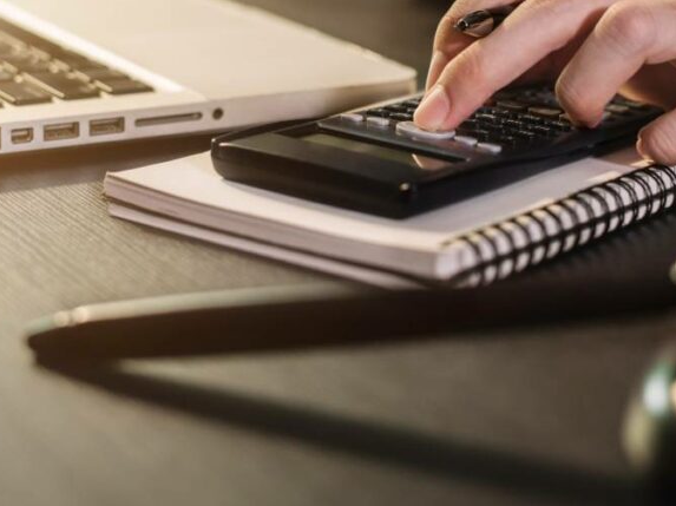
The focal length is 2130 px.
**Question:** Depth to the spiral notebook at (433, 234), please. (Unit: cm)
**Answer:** Estimated at 59.8 cm.

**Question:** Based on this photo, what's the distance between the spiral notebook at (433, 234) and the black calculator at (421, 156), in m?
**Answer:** I'd say 0.049 m.

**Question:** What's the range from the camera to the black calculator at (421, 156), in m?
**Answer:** It's about 0.641 m away.

